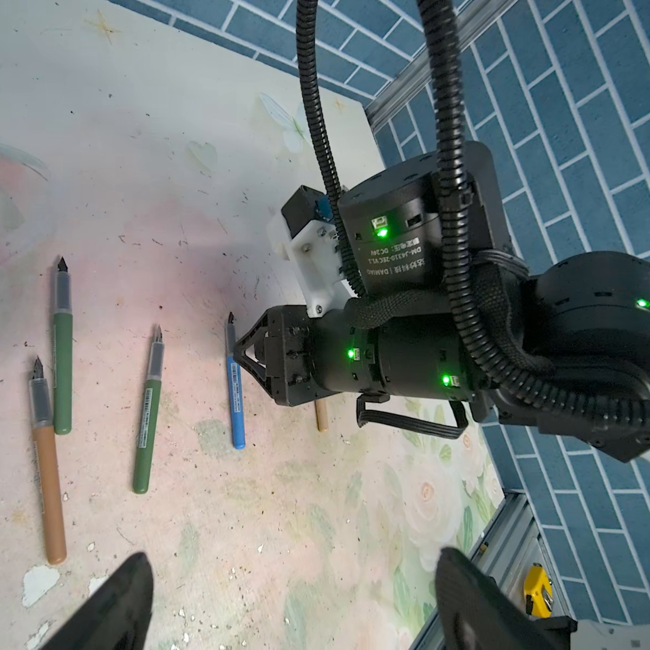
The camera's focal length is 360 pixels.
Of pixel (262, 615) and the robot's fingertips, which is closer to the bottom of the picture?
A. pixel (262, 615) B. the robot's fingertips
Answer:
A
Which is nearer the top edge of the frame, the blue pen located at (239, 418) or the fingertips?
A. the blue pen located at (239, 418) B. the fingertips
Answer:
A
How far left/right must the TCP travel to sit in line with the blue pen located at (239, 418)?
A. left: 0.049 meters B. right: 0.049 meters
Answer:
A
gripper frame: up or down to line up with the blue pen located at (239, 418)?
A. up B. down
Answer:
B
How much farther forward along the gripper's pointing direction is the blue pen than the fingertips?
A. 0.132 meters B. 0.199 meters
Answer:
B
